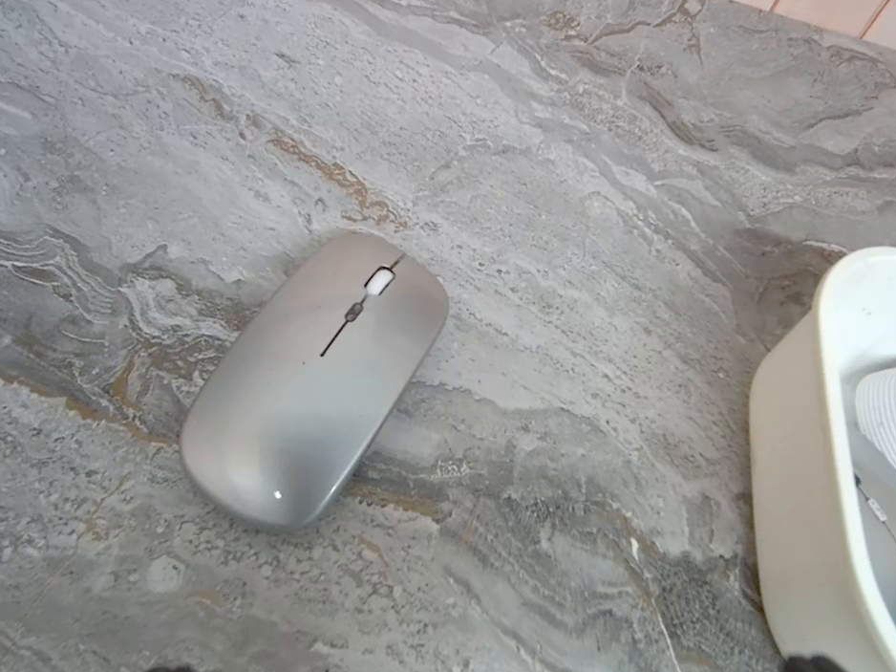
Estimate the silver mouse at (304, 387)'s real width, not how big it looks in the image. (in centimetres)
5.4 centimetres
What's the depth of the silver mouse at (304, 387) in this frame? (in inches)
8.1 inches
